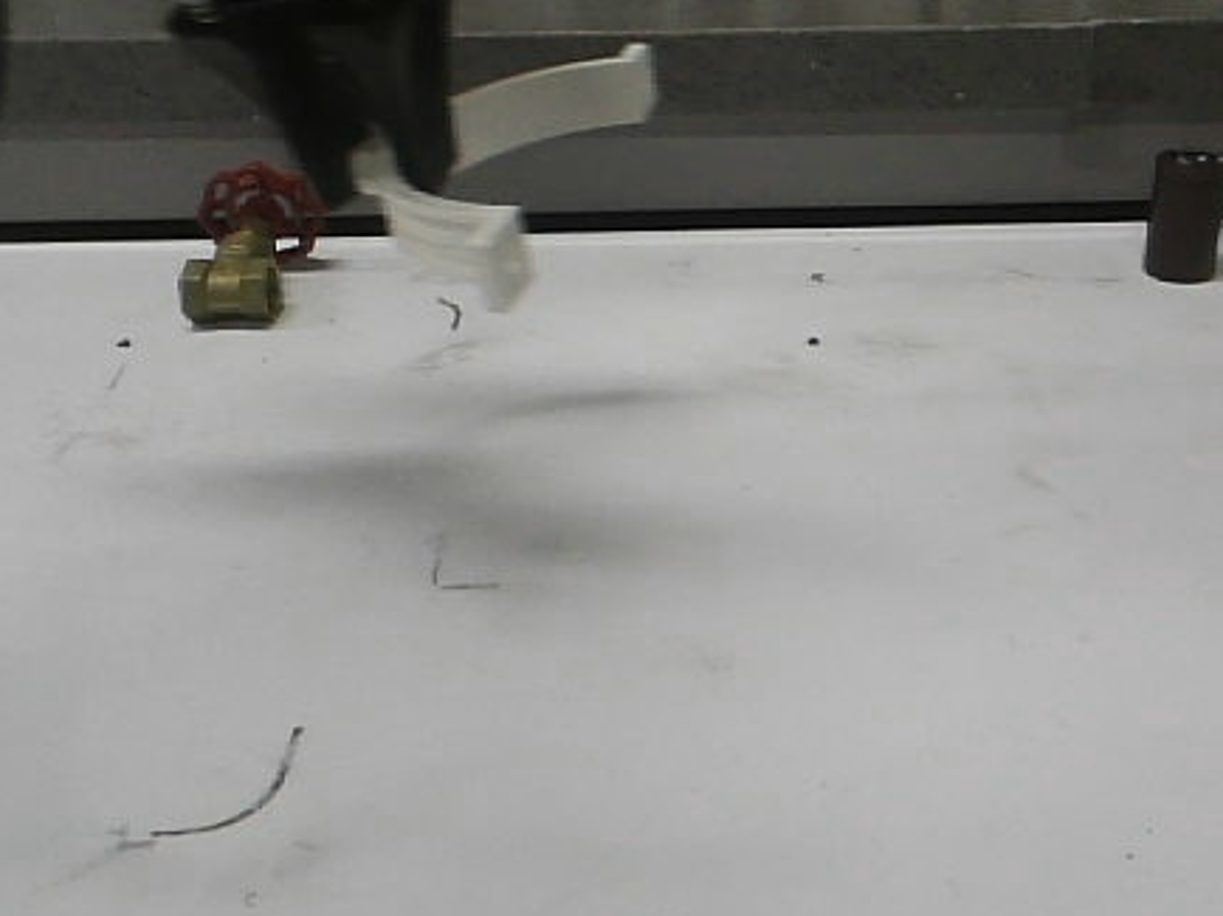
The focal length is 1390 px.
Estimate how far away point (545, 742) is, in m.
0.343
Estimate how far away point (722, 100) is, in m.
0.627
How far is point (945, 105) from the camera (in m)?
0.625
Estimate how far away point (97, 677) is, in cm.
36.9
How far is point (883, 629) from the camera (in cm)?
38.2
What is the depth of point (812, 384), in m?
0.518
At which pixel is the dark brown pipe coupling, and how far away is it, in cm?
(1190, 187), 57.4 cm
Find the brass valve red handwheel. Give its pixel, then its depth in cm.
(260, 218), 59.8 cm
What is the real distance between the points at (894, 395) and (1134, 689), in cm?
17.1
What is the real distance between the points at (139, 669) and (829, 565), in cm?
19.3
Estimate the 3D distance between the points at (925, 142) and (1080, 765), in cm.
37.3
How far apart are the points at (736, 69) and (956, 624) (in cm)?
31.7
